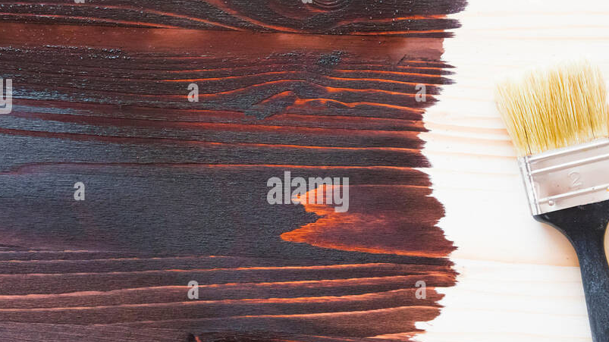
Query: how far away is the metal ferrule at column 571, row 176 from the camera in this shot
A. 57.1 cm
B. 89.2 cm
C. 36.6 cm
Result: C. 36.6 cm
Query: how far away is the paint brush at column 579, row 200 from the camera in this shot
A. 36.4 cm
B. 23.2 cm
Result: A. 36.4 cm
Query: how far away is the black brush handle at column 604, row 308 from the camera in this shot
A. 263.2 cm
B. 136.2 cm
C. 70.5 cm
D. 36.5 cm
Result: D. 36.5 cm
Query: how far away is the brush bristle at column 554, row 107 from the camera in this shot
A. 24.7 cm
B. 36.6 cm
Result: B. 36.6 cm
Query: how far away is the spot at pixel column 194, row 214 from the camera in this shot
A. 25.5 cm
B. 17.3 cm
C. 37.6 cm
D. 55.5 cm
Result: C. 37.6 cm
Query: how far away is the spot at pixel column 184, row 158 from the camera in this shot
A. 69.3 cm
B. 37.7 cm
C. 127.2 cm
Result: B. 37.7 cm
